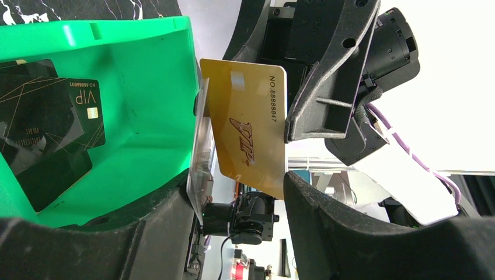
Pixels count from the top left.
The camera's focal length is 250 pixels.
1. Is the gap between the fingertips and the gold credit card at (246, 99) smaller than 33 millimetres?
no
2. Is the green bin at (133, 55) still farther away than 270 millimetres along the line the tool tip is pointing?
no
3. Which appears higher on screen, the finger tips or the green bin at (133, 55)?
In the 2D image, the green bin at (133, 55) appears higher than the finger tips.
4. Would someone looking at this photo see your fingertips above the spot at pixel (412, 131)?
No.
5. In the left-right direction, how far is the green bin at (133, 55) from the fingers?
That's 0.097 metres to the left.
